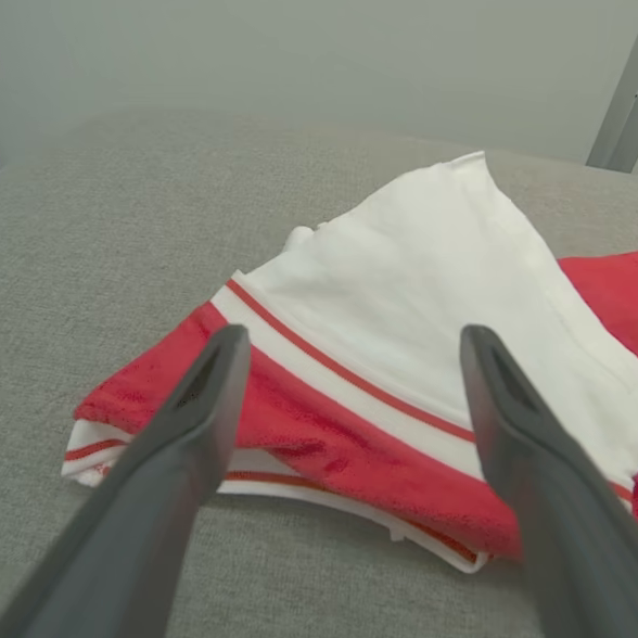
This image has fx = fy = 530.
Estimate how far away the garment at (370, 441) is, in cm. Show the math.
True span ≈ 13.7 cm
Edges: (242, 273), (470, 570)
Span in pixels = √((470 − 242)² + (570 − 273)²) = 374 px
Distance from the camera = focal length × true span / span in pixels = 530 × 13.7 / 374 = 19.4 cm
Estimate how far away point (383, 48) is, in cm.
73.3
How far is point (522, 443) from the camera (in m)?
0.078
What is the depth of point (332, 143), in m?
0.444
